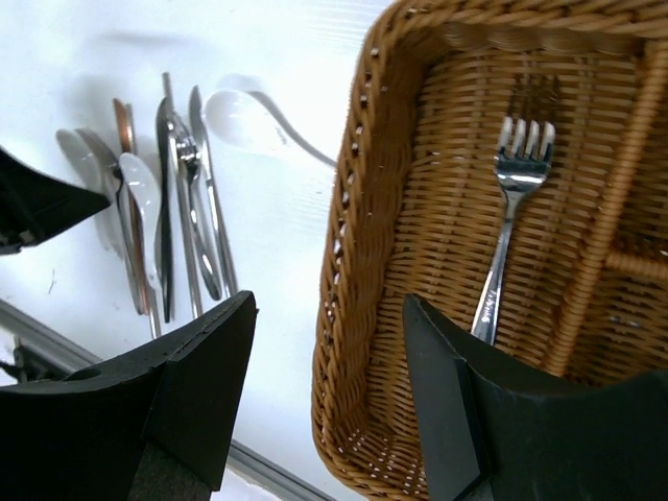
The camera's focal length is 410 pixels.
Tell me whether the jaws would still fall short of the silver fork @ (520, 166) once pushed 20 centimeters along their axis.
Nope.
How deep is the brown woven wicker tray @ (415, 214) relative to the fingertips, in the gripper's pointing direction (cm)? Roughly is fine.
10 centimeters ahead.
Whether the silver fork @ (520, 166) is to the gripper's right.
Yep.
Which side would I find the brown woven wicker tray on relative to my fingers, left or right?
Right, that's it.
